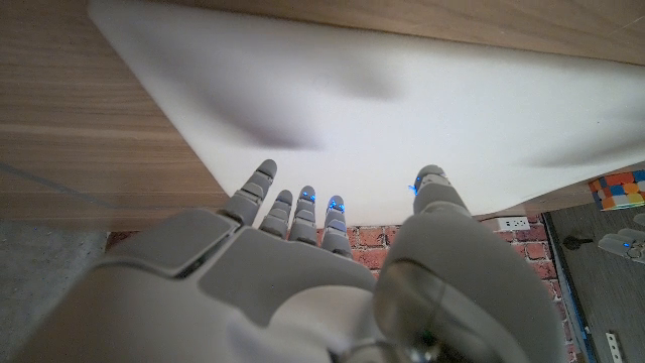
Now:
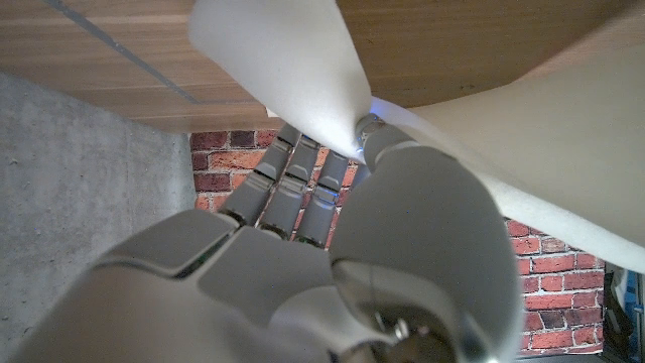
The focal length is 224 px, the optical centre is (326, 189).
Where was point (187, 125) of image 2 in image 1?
[106, 225]
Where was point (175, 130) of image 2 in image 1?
[89, 230]
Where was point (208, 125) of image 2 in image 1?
[132, 225]
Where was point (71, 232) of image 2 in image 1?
out of view
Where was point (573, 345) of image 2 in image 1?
out of view
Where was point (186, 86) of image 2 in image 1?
[95, 193]
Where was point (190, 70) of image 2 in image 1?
[98, 179]
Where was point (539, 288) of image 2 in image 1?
out of view
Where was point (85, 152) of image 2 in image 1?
out of view
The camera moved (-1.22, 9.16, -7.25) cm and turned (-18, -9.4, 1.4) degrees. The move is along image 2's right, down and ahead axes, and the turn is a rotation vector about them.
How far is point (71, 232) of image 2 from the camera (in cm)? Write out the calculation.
In image 1: out of view, so can't triangulate
Estimated depth ~ 46.1 cm
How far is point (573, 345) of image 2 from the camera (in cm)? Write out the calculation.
In image 1: out of view, so can't triangulate
Estimated depth ~ 88.2 cm
